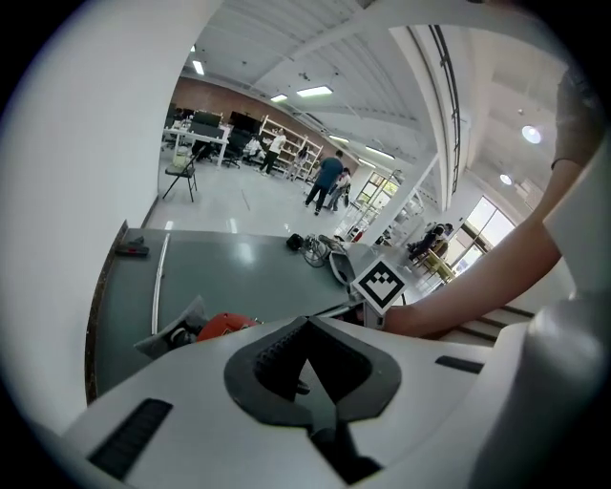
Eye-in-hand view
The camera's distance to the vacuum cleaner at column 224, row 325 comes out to 0.4 m.
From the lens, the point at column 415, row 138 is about 2.4 m away.
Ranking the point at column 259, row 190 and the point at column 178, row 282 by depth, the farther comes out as the point at column 259, row 190.
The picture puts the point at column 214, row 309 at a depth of 0.8 m.
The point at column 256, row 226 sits 2.2 m from the camera.
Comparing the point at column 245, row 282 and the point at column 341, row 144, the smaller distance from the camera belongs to the point at column 245, row 282.
